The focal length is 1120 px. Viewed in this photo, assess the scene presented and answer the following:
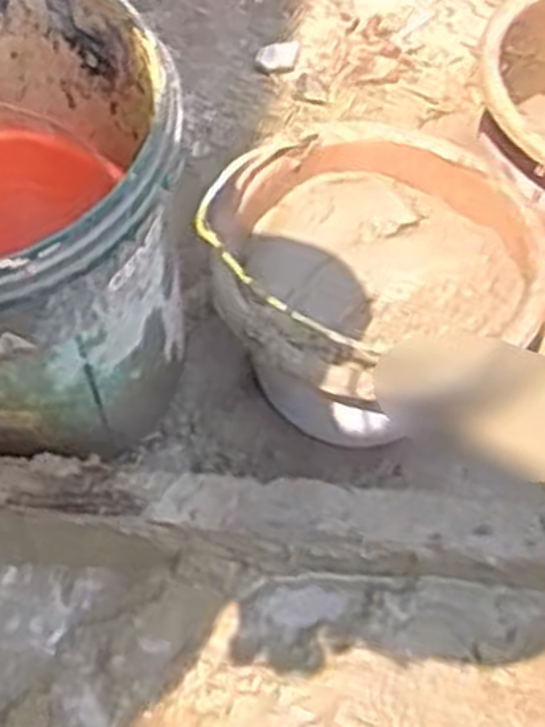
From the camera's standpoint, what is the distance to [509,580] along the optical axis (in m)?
0.909

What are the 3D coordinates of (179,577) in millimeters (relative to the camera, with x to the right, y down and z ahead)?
(-76, 171, 926)

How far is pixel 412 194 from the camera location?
1.042 meters

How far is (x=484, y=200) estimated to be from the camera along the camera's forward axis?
1.033 metres

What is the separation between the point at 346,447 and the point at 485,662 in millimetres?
233

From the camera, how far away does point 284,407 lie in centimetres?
106.1

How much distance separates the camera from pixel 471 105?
4.241ft

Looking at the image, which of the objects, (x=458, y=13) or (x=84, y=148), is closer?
(x=84, y=148)

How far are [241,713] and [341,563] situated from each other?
0.445 feet

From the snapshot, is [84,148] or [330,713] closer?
[330,713]

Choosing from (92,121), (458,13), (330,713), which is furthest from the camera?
(458,13)

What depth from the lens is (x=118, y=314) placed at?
845mm

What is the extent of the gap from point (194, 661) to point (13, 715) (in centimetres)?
14.6

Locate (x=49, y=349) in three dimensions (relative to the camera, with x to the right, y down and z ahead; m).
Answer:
(-0.165, -0.010, 0.825)

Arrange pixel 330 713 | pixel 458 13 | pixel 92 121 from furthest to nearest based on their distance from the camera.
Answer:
pixel 458 13, pixel 92 121, pixel 330 713

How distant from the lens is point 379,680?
87.6 cm

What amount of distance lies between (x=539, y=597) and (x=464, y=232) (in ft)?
1.044

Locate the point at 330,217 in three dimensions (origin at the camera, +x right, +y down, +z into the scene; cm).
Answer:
(5.2, -13.3, 102.3)

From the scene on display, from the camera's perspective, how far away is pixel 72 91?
3.059 ft

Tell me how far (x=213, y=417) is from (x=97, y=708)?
0.287 meters

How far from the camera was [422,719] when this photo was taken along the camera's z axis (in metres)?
0.880

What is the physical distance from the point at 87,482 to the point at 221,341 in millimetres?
246

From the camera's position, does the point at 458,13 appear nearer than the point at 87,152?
No
